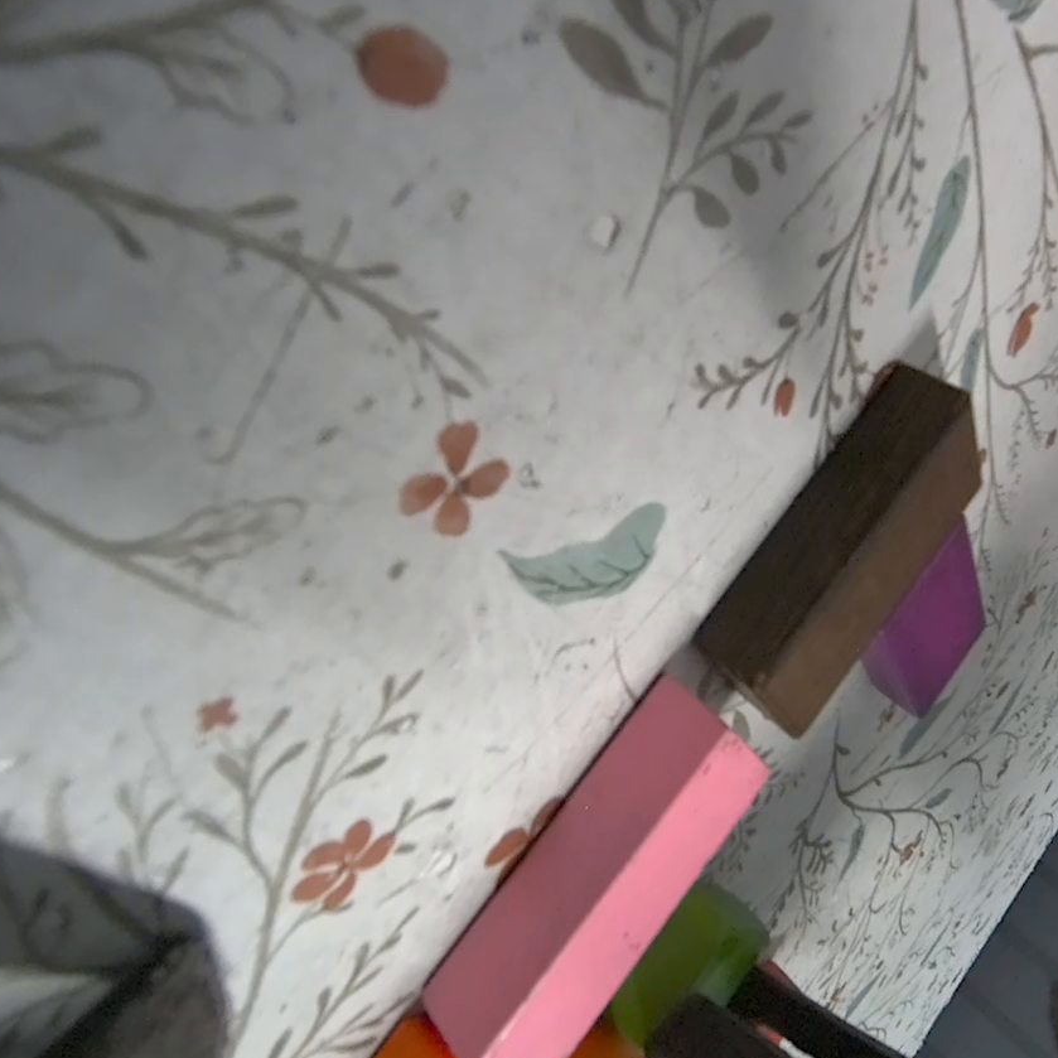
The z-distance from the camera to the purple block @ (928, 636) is 184 mm.
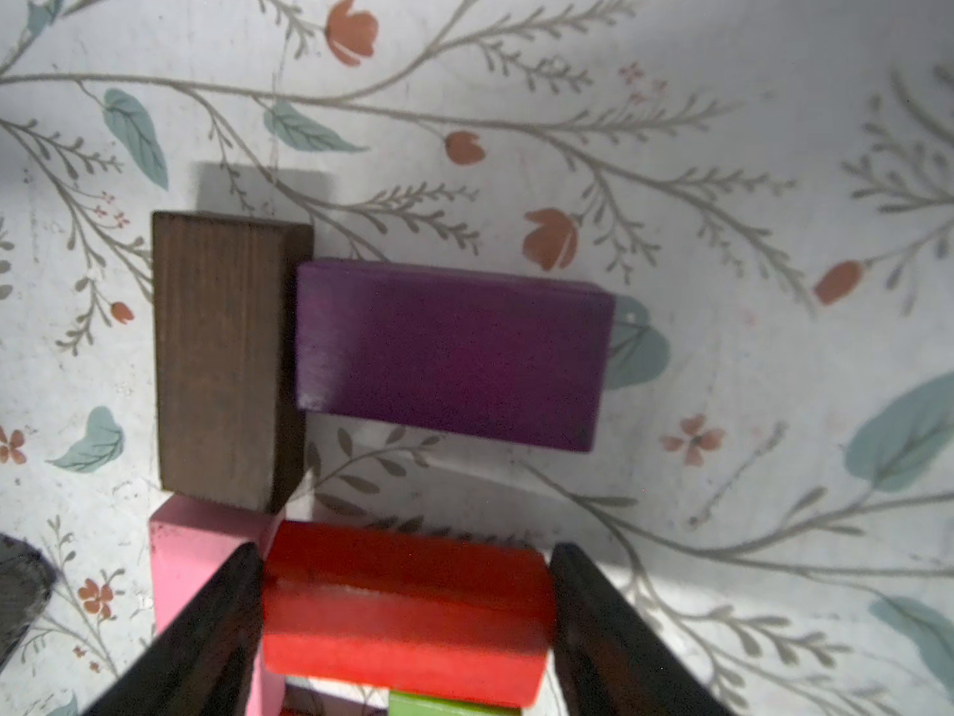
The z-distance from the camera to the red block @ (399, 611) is 88 mm.
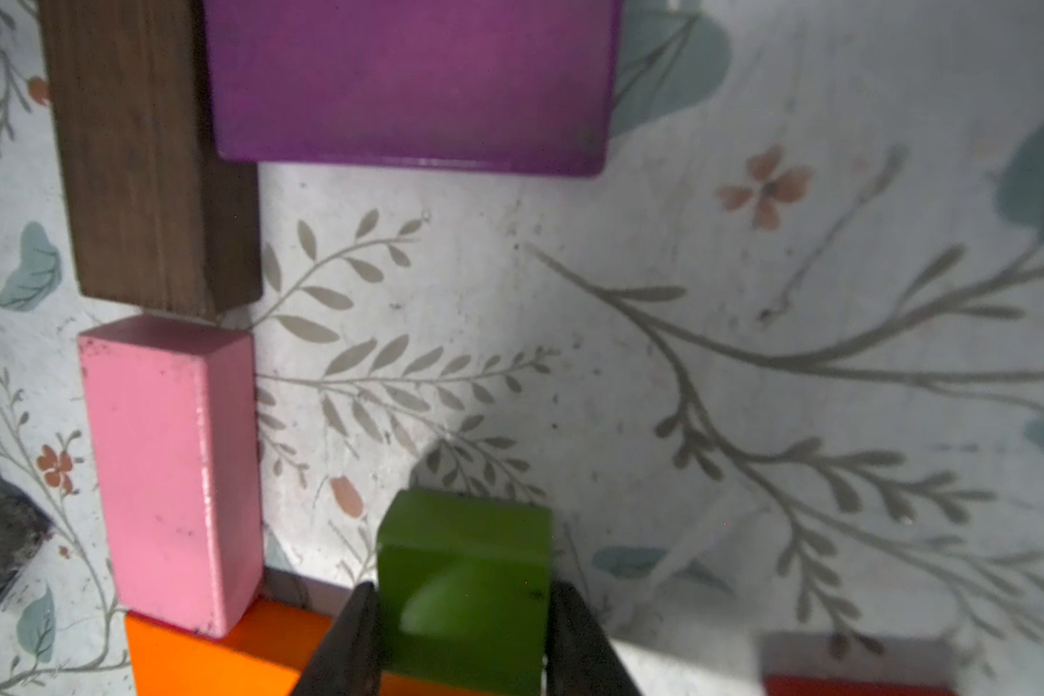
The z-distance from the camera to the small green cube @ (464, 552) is 81 mm.
